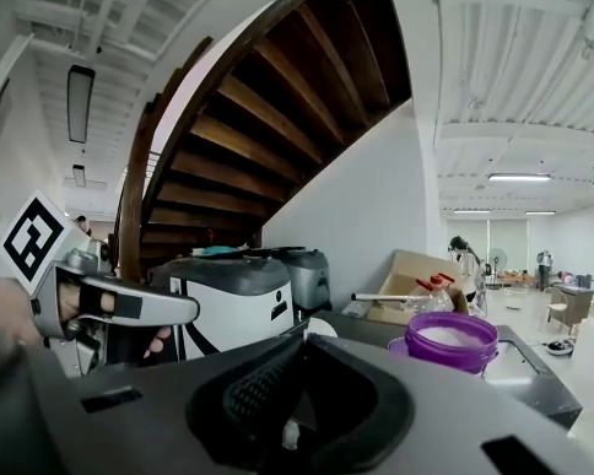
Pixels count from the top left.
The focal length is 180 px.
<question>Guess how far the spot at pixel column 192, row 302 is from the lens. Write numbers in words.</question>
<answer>fifteen centimetres</answer>
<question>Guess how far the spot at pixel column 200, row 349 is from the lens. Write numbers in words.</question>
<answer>sixty-two centimetres</answer>
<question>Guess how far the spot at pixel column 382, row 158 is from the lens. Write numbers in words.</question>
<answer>one hundred fifty-one centimetres</answer>
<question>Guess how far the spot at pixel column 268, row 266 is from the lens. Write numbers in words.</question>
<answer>seventy-eight centimetres</answer>
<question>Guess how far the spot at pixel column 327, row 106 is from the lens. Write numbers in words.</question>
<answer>one hundred twenty-nine centimetres</answer>
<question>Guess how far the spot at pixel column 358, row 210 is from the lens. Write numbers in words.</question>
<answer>one hundred sixty-three centimetres</answer>
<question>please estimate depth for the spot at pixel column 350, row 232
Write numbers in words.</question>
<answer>one hundred sixty-six centimetres</answer>
